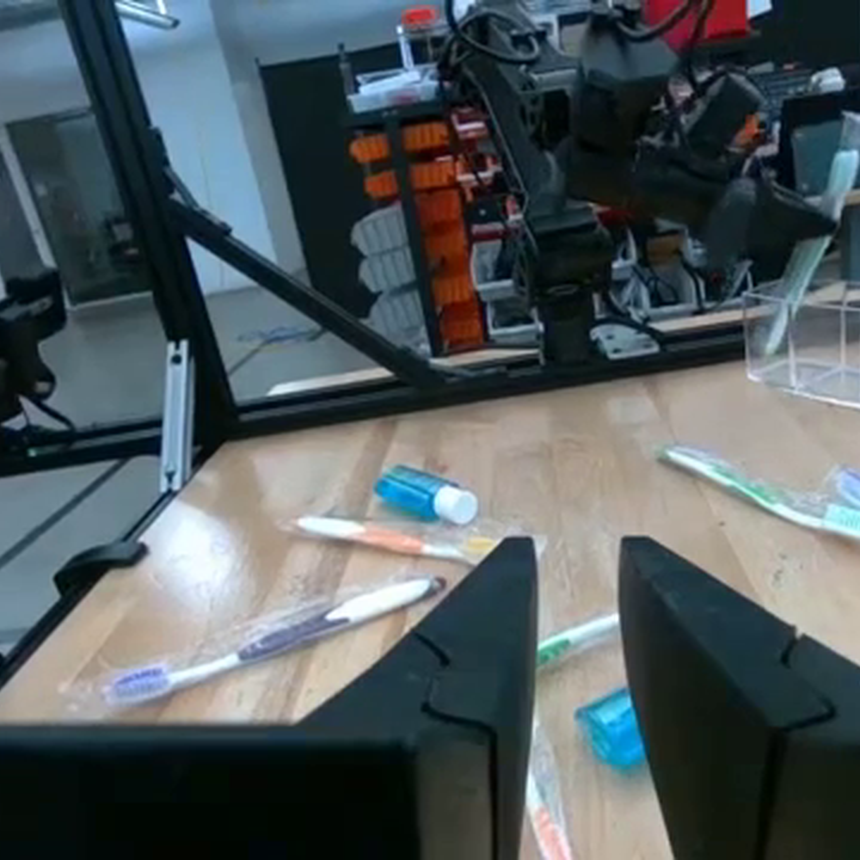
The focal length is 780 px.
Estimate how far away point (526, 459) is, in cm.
60.2
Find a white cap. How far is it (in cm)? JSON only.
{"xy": [457, 505], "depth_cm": 51.7}
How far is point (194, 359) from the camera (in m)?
0.733
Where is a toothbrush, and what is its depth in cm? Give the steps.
Pixel: (149, 682)
Edge pixels: (106, 697), (444, 586)
Apparent span = sqrt((444 - 106)^2 + (697 - 586)^2) = 356 px
True span: about 18.4 cm
Depth = focal length * true span / apparent span = 780 * 18.4 / 356 = 40.3 cm
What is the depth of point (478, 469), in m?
0.602
